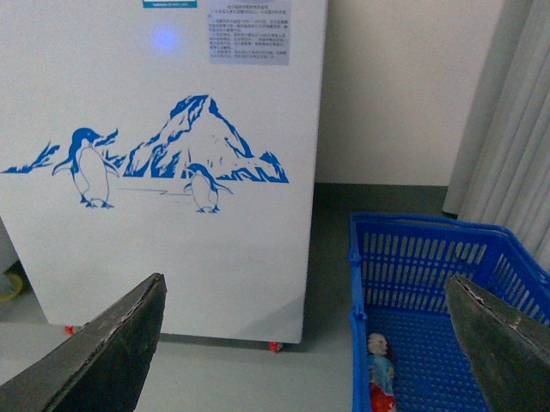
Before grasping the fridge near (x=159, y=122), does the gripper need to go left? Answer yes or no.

yes

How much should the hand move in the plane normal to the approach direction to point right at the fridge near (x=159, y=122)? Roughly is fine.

17 centimetres to the left / 6 centimetres down

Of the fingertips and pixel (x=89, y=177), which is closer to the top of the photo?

pixel (x=89, y=177)

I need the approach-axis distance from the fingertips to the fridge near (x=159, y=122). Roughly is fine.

about 40 centimetres

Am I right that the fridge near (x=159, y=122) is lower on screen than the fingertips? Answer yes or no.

no

